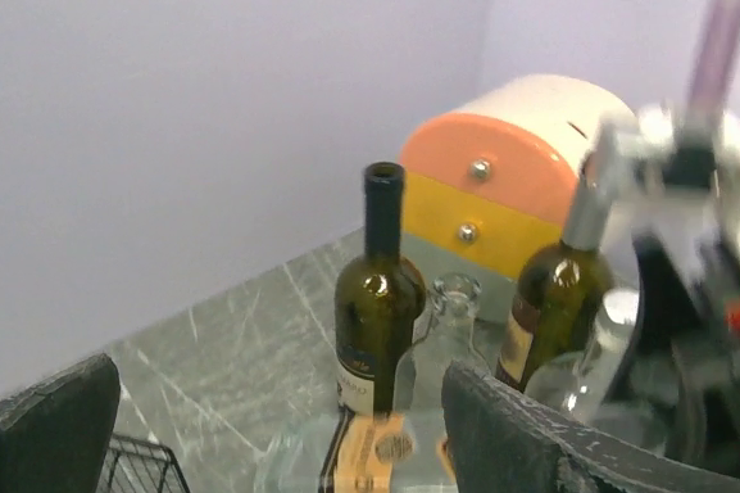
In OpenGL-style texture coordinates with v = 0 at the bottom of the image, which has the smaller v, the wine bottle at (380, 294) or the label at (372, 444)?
the label
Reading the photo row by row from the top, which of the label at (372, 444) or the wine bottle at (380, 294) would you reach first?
the wine bottle
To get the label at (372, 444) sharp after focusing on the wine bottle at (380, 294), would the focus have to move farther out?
no
